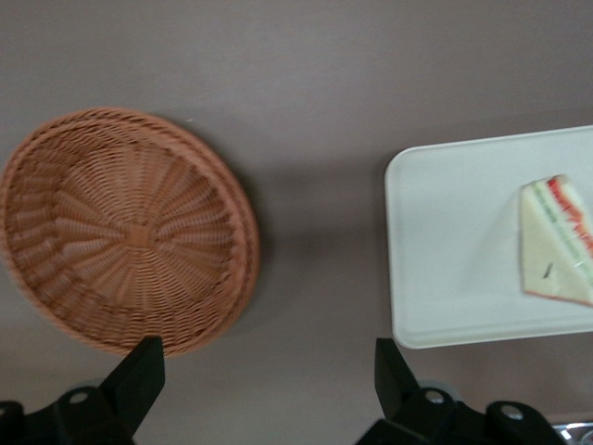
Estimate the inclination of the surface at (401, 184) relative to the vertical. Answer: 86°
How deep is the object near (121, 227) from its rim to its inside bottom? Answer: 0.044 m
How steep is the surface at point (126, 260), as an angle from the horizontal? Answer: 1°
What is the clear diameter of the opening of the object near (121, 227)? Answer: 0.272 m
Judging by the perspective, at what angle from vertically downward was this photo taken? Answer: 17°
